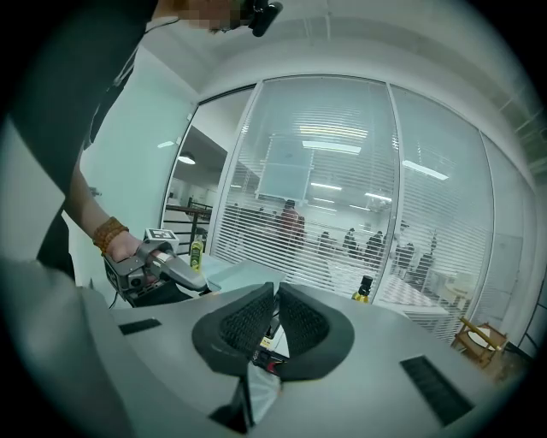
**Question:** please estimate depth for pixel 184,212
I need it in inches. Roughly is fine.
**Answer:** 67 in.

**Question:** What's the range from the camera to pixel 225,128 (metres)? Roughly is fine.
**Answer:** 1.62 m.

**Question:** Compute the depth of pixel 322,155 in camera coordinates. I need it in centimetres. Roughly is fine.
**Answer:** 69 cm.

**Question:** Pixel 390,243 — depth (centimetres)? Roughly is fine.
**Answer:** 52 cm.

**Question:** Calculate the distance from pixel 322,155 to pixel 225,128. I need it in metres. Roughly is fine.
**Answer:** 1.67 m.

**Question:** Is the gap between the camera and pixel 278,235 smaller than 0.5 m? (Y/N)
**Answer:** N.

